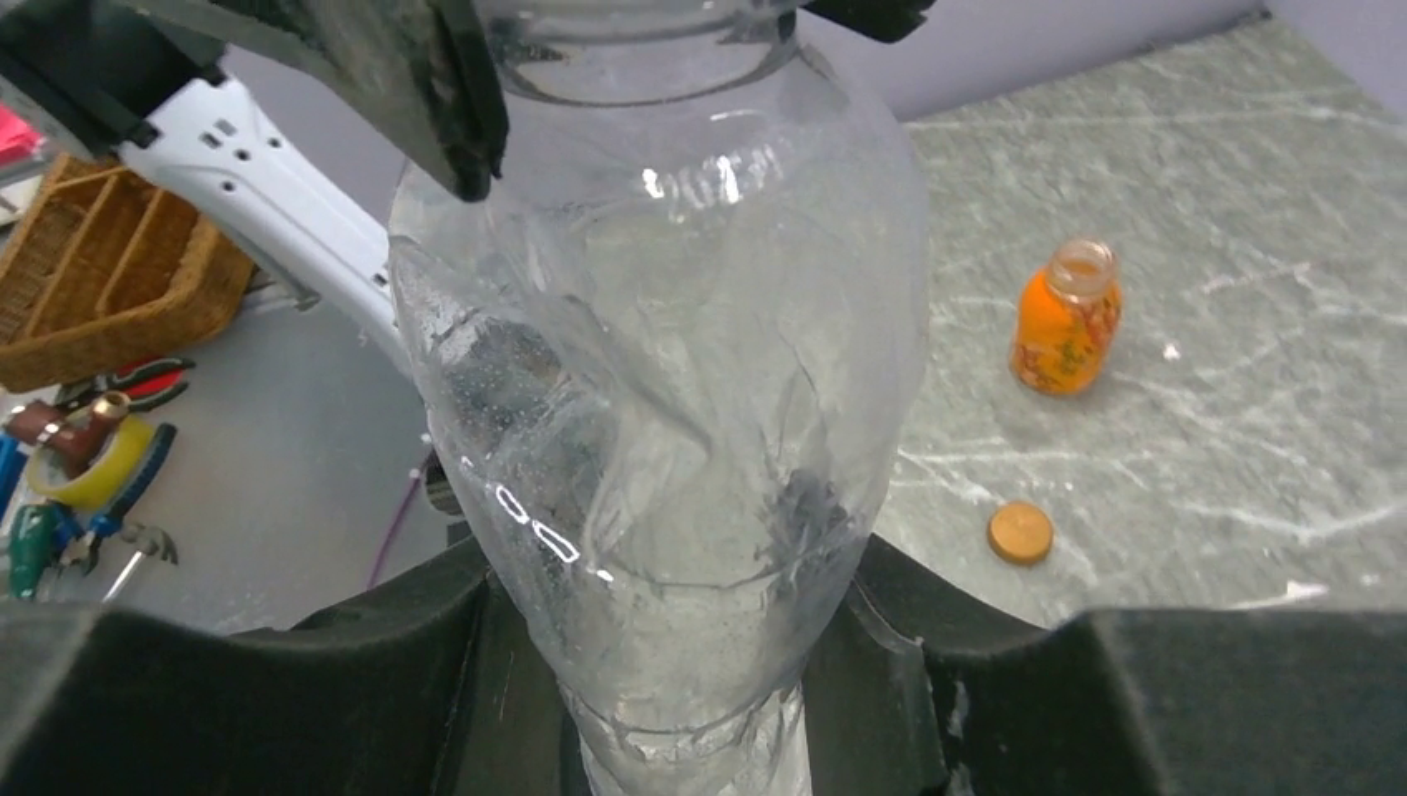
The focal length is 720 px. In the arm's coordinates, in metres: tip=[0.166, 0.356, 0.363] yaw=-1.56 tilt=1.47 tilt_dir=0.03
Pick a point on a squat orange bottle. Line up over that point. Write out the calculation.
Squat orange bottle: at (1072, 302)
Where the gripper would land: (832, 744)
Offset right in the picture ≈ 0.182 m
Offset up in the picture ≈ 0.236 m
Picture right, in the arm's axes = (cos(yaw), sin(yaw)) = (cos(-1.56), sin(-1.56)) = (0.011, -1.000)
Picture up, in the arm's axes = (-sin(yaw), cos(yaw)) = (1.000, 0.011)
Move = offset right × picture right + offset up × picture up = 0.182 × (0.011, -1.000) + 0.236 × (1.000, 0.011) = (0.238, -0.179) m
Target = tip + move = (0.166, 0.356) + (0.238, -0.179) = (0.404, 0.177) m
Distance to move = √(0.238² + (-0.179)²) = 0.298 m
Lined up to begin with (within 0.02 m)? 0.298 ≥ 0.02, so no
